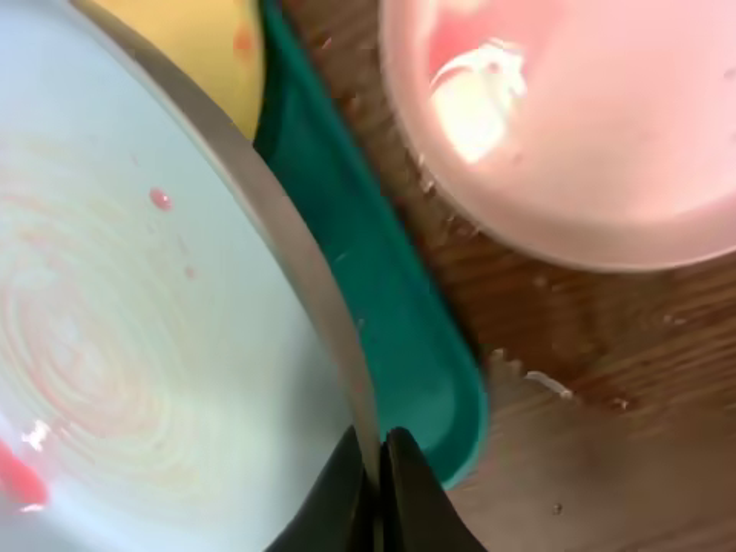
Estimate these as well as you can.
Q1. Looking at this photo, is the spot at pixel (40, 453) farther from the camera than the white plate seen at (626, 124)? Answer yes or no.
A1. no

Q2. does the spot at pixel (302, 183) sit closer to the lens than the spot at pixel (6, 450) does
Answer yes or no.
A2. no

Q3. How far away does the spot at pixel (632, 374) sit from the point where this was shot? Tell me briefly.
A3. The distance from the camera to the spot at pixel (632, 374) is 21.1 cm.

